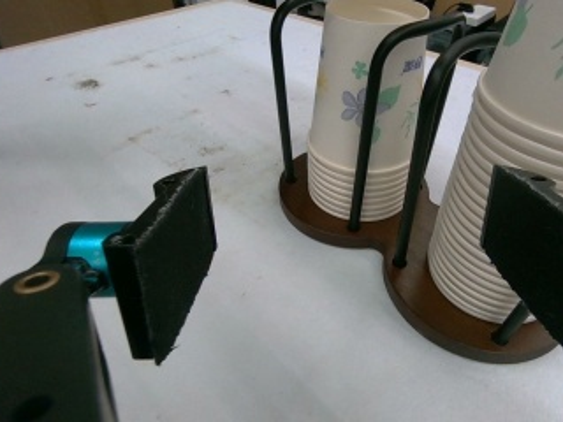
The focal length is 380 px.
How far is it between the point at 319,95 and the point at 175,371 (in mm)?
161

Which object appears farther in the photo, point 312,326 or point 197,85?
point 197,85

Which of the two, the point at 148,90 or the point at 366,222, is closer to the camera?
the point at 366,222

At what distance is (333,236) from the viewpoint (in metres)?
0.238

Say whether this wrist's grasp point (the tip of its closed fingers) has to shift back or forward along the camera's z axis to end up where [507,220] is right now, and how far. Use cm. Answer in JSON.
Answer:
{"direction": "back", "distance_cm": 2.2}

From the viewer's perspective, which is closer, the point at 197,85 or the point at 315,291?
the point at 315,291

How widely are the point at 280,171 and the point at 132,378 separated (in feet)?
0.581

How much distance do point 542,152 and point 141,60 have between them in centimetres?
49.1

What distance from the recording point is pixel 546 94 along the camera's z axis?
114 mm

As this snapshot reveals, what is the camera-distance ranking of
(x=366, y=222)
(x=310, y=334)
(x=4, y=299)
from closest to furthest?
(x=4, y=299) < (x=310, y=334) < (x=366, y=222)

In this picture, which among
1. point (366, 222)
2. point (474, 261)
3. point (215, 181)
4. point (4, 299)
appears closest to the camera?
point (4, 299)

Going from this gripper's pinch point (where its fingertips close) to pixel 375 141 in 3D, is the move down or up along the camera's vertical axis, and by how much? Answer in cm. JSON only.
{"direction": "up", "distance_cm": 4.5}

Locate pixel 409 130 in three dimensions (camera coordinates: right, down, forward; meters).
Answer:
(0.072, -0.045, 0.209)

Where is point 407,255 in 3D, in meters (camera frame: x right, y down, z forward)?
(0.074, 0.026, 0.220)

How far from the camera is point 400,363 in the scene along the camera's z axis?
183 millimetres

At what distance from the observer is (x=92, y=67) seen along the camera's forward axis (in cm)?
48.7

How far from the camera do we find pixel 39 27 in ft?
5.931

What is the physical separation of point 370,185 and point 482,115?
92 millimetres

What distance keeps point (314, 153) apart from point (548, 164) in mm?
135

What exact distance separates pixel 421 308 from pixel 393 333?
20 millimetres

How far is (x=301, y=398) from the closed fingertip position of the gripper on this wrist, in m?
0.103

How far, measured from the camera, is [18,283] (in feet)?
0.232

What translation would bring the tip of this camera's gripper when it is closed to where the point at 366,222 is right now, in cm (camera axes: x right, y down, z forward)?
(3.6, 0.1, 13.2)

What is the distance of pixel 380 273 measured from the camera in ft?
0.736

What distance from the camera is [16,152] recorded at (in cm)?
34.7

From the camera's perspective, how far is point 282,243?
24.8 centimetres

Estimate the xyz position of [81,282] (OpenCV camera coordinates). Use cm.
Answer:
(-3.5, 1.3, 7.0)
